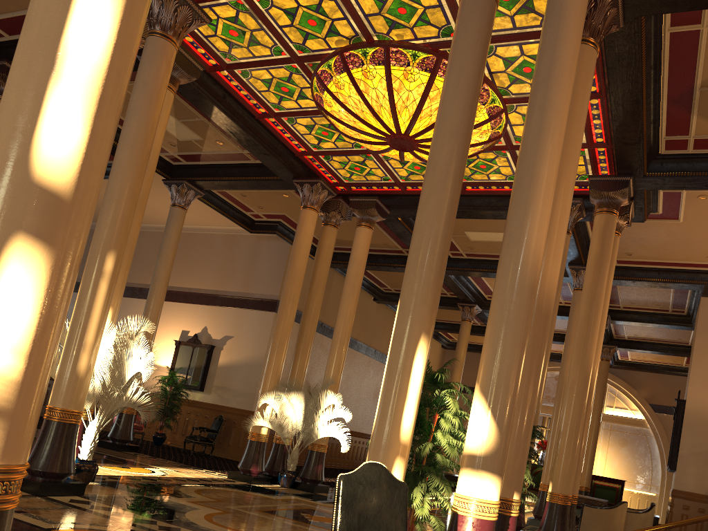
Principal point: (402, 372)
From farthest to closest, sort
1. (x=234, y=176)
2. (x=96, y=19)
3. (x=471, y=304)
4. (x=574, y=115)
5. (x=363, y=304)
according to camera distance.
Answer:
(x=363, y=304), (x=471, y=304), (x=234, y=176), (x=574, y=115), (x=96, y=19)

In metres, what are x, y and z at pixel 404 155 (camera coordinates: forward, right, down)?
(9.52, 0.01, -3.43)

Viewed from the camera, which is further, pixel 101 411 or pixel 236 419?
pixel 236 419

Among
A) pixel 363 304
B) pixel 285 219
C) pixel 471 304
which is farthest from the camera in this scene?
pixel 363 304

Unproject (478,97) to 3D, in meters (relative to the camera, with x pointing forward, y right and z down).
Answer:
(5.41, 0.66, -2.48)

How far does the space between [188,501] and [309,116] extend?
6.36 m

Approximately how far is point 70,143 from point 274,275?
1455 centimetres

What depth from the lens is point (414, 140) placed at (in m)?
8.83

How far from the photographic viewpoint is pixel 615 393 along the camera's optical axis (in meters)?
25.2

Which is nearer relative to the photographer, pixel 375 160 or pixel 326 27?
pixel 326 27

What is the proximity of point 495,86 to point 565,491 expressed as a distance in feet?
19.1

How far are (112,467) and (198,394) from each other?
6.91 metres

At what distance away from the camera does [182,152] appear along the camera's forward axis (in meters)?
12.3

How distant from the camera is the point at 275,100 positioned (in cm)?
959

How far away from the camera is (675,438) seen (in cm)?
1393

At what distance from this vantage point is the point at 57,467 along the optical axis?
21.1 ft

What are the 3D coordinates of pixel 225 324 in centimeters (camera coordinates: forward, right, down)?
(1654, -487, -132)

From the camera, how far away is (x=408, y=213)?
12502 mm

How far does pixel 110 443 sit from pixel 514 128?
9.77 m

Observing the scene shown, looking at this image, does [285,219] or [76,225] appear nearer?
[76,225]

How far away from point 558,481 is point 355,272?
578cm

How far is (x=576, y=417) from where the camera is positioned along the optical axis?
9066 mm

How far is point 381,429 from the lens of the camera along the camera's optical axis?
16.4ft
